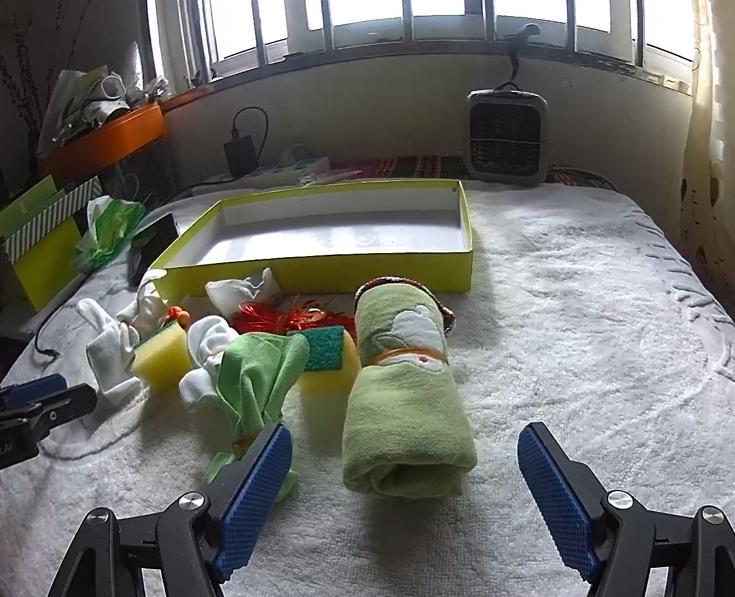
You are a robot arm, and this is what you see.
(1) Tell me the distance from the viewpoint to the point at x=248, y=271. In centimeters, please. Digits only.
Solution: 26.1
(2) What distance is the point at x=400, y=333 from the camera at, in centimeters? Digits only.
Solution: 16.3
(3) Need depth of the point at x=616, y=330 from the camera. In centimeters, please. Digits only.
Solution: 19.8
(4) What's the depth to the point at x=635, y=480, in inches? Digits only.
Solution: 4.6
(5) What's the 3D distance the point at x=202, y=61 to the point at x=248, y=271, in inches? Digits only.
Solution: 24.6
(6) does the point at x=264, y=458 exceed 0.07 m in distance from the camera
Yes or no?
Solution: yes
